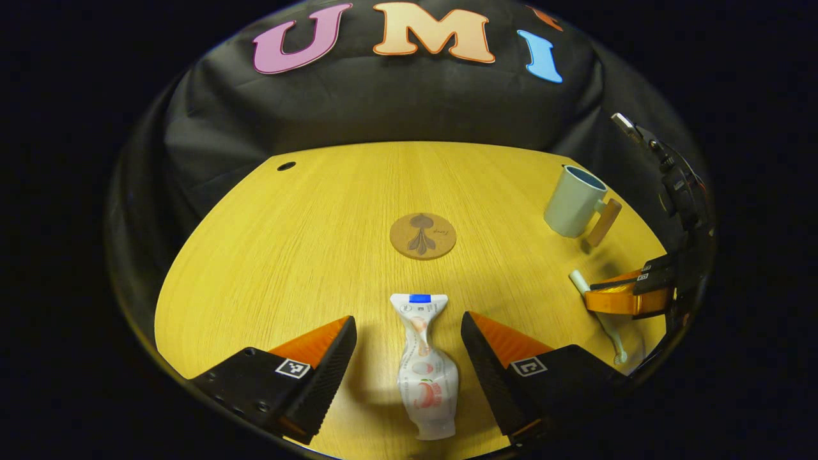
**To pick up the round cork coaster, how wide is it across?
A. 82 mm B. 119 mm**
A.

